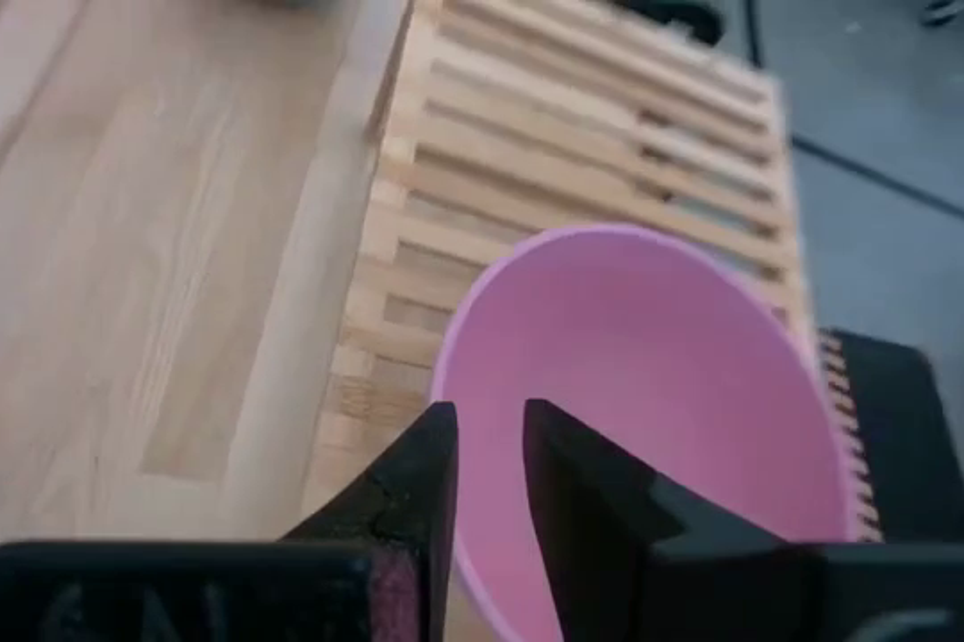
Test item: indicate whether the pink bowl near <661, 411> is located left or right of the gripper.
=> My answer: right.
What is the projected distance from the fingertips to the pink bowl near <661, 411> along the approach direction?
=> I'd say 110 mm.
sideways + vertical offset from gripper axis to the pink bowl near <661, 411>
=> Shift 83 mm to the right and 59 mm down.
